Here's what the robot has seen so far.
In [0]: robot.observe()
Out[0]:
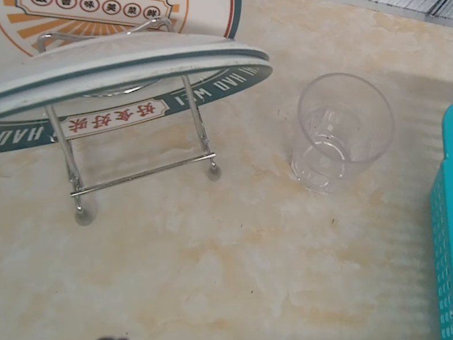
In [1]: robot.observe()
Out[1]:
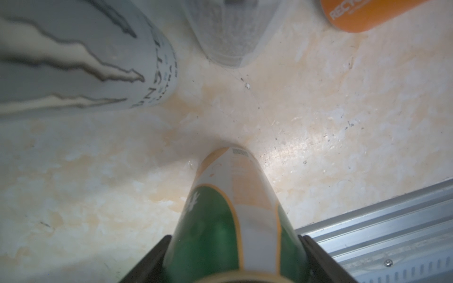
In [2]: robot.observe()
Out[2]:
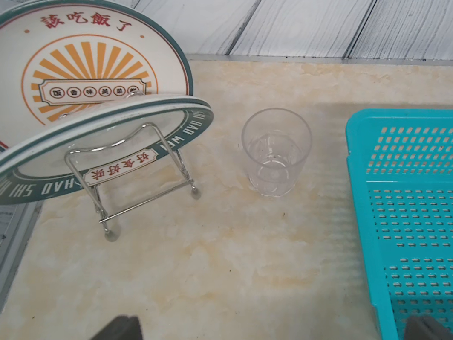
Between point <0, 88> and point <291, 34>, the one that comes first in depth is point <0, 88>.
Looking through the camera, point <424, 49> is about 48.3 centimetres away.
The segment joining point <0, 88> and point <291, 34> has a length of 41.1 centimetres.
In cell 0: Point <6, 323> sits 33.0 centimetres from the camera.
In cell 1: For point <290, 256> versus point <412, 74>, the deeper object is point <412, 74>.
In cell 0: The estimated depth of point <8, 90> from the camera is 18.0 centimetres.
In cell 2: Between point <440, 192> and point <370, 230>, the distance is 20.4 centimetres.
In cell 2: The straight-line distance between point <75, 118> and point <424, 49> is 57.6 centimetres.
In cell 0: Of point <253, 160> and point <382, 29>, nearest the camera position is point <253, 160>.
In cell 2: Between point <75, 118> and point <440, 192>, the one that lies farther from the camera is point <440, 192>.
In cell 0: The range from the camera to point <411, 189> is 37.2 centimetres.
